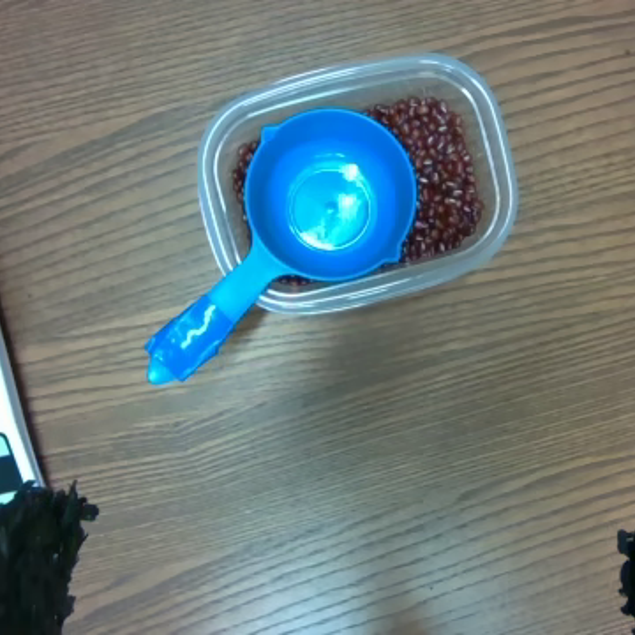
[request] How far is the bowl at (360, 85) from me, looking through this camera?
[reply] 11.8 inches
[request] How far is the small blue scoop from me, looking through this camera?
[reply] 12.5 inches
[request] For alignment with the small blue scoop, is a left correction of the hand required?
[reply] yes
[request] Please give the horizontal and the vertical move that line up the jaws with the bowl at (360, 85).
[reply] left by 0.1 inches and up by 2.2 inches
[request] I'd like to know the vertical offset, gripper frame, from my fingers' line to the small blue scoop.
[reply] up by 0.2 inches
